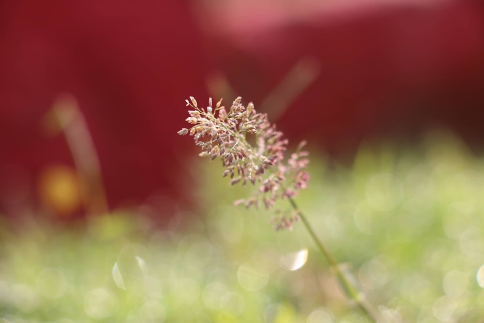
The estimated width of the seed cluster is 20 mm.
End to end, the seed cluster spans about 48 mm.
Relative to the camera, the seed cluster sits at a depth of 241 mm.
